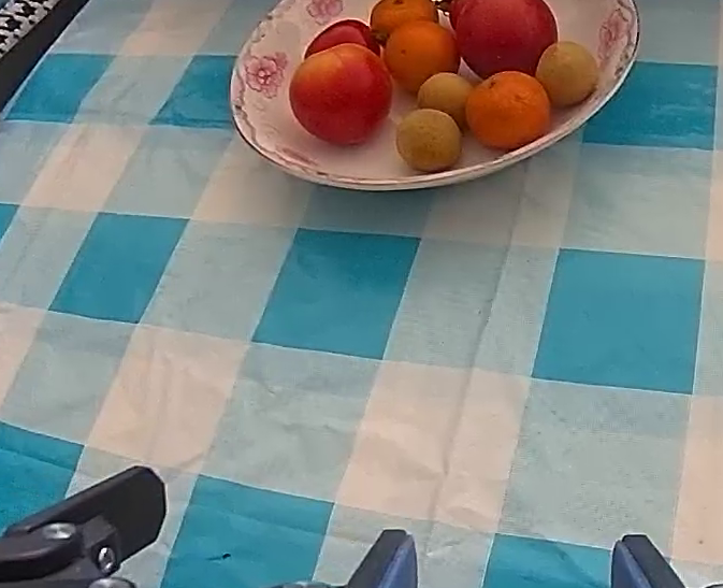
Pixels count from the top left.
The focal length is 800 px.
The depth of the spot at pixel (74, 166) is 0.413m.
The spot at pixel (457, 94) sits 0.330m from the camera.
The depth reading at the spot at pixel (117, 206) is 0.387m.
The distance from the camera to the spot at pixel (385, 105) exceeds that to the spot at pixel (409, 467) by 0.071m.
